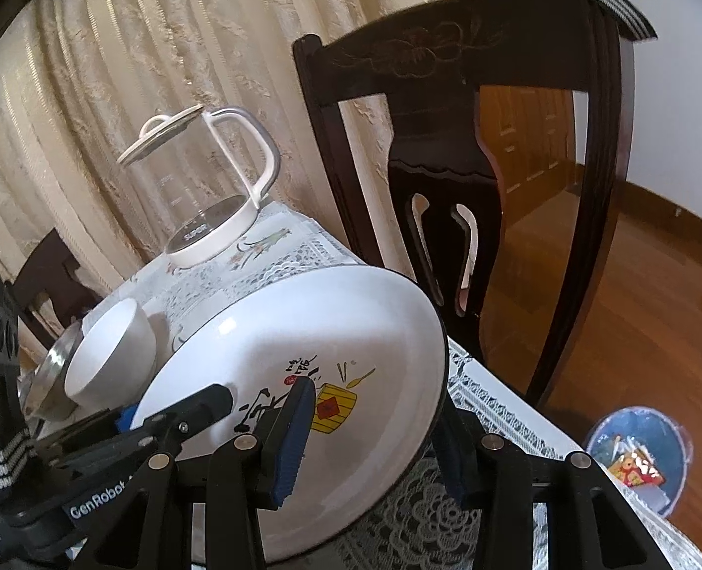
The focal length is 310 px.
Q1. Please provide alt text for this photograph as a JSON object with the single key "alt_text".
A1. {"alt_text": "A robotic gripper at a white dish with a painted design, on a table with a lace-patterned covering, near a clear pitcher and a dark wooden chair."}

Q2. please estimate depth for the dark chair located at [444, 178]
(in metres)
A2. 0.304 m.

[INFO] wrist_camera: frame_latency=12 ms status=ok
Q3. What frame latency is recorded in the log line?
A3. The recorded frame latency is 12 ms.

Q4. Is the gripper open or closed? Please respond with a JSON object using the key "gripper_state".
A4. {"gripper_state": "open"}

Q5. how far away is the dark chair located at [444, 178] from pixel [252, 152]
(in metres)
A5. 0.479 m.

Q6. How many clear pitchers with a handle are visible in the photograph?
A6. There is one clear pitcher with a handle visible.

